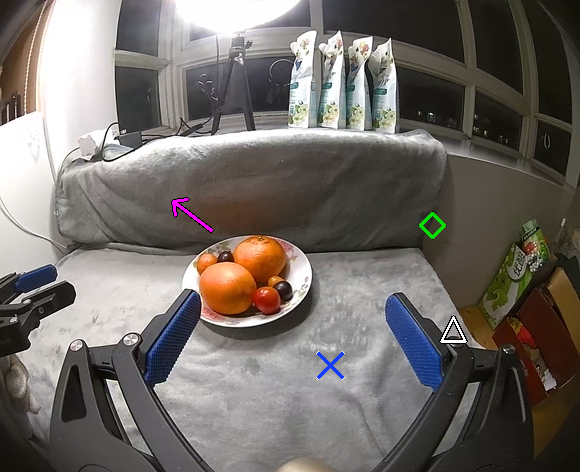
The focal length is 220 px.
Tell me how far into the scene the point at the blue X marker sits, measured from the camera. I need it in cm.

I'd estimate 20.0 cm.

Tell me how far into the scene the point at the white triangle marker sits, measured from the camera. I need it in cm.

The point at the white triangle marker sits about 21.0 cm away.

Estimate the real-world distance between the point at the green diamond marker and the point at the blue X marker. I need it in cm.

Looks like 30.6 cm.

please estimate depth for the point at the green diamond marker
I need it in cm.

About 35.5 cm.

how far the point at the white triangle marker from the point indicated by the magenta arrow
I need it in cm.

I'd say 44.0 cm.

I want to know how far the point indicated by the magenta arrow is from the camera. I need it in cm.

It's about 31.3 cm away.

